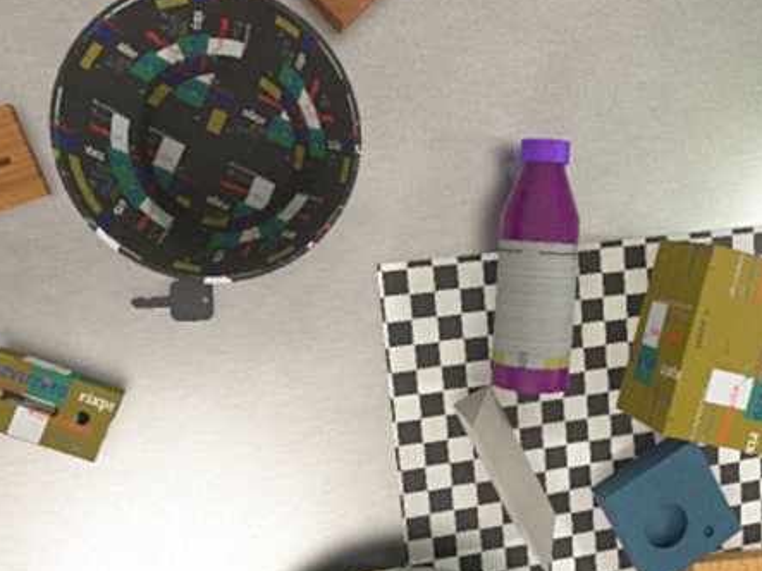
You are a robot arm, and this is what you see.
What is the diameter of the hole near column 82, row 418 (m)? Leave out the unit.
0.008
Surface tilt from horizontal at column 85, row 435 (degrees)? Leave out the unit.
0
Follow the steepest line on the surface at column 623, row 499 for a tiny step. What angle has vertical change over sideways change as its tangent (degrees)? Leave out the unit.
1
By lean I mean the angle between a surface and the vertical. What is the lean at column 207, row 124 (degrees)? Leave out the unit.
90
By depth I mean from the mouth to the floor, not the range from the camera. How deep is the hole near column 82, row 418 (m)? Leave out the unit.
0.011
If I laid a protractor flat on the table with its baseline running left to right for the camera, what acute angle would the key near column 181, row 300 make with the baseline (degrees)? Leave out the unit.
1
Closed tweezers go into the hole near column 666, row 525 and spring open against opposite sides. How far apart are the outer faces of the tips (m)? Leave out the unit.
0.032
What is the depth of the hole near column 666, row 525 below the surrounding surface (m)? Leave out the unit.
0.008
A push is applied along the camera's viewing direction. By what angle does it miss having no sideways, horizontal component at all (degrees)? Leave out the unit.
9
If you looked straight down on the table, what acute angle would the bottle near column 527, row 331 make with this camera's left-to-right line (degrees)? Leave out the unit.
87
